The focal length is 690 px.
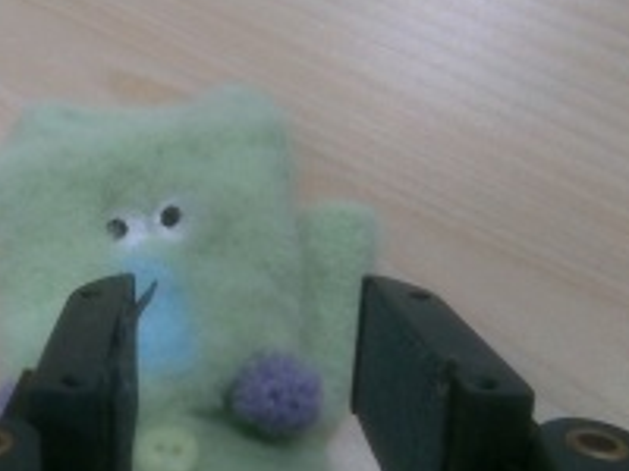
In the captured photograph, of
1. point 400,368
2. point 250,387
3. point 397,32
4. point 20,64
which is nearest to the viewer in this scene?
point 400,368

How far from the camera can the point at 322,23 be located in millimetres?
200

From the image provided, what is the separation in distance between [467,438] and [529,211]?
113 millimetres

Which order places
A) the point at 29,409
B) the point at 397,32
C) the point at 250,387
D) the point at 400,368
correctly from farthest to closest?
the point at 397,32 > the point at 250,387 > the point at 400,368 > the point at 29,409

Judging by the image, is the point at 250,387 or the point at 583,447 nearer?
the point at 583,447

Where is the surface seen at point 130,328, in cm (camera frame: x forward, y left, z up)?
(9.1, 2.5, -1.3)

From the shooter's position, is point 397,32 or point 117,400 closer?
point 117,400

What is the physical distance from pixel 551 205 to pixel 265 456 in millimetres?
99

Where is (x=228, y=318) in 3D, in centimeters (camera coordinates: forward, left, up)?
(12.8, 1.7, -1.6)

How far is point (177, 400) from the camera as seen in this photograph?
0.120 meters

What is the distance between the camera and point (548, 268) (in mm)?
170

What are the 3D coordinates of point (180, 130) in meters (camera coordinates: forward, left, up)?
(0.143, 0.028, 0.022)

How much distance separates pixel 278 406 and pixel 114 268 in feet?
0.138

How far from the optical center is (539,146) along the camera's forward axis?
18.9cm

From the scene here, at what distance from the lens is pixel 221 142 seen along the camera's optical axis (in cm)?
14.3

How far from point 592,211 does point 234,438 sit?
0.108m

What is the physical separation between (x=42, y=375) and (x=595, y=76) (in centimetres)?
17.9

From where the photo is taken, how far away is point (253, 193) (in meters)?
0.141

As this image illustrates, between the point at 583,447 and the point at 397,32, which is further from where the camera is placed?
the point at 397,32

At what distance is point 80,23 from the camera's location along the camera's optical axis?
0.617 ft

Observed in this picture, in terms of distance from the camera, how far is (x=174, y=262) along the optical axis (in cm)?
13.3

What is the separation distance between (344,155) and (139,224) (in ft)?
0.203

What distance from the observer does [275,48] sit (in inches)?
7.60
